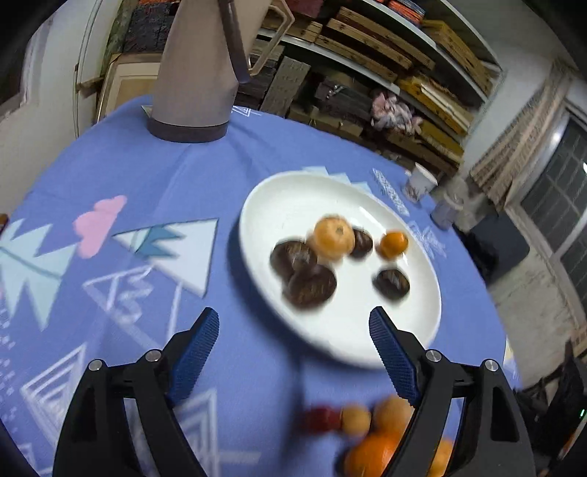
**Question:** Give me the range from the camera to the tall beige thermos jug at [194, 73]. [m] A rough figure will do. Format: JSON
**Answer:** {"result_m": 0.23}

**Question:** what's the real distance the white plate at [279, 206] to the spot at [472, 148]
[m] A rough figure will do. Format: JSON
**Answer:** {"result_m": 1.88}

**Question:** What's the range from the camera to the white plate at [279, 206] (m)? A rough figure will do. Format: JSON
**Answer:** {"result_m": 0.26}

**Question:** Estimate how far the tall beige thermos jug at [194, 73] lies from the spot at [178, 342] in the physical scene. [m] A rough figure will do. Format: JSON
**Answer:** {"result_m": 0.35}

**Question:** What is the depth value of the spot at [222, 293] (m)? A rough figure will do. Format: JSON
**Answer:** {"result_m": 0.18}

